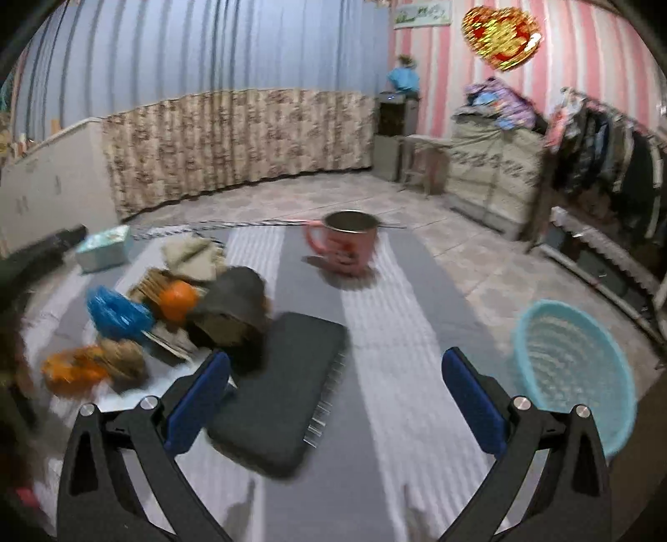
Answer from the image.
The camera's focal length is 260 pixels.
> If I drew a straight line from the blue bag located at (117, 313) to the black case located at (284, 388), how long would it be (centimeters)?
20.6 centimeters.
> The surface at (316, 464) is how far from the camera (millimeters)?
153 millimeters.
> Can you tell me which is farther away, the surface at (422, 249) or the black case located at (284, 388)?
The surface at (422, 249).
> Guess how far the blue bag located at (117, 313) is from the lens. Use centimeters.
20.6 centimeters.
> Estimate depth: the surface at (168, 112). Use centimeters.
146.6 centimeters.
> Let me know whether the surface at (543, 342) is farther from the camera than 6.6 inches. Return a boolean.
True
